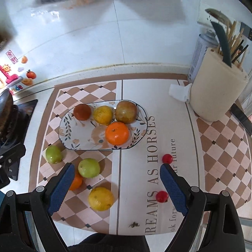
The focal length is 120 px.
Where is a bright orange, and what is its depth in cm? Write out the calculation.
Pixel: (117, 133)
Edges: (106, 139), (128, 128)
Size in the image = √((128 - 106)² + (139 - 128)²) = 25 px
Physical size ≈ 6.3 cm
Depth = focal length × physical size / size in the image = 120 × 6.3 / 25 = 30.2 cm
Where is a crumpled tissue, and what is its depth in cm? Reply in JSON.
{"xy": [178, 92], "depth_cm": 37.1}
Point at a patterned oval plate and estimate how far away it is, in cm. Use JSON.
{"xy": [68, 138], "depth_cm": 36.2}
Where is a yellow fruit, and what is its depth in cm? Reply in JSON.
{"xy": [100, 198], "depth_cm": 23.7}
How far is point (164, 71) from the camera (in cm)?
42.4
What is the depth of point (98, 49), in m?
0.36
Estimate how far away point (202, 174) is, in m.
0.26
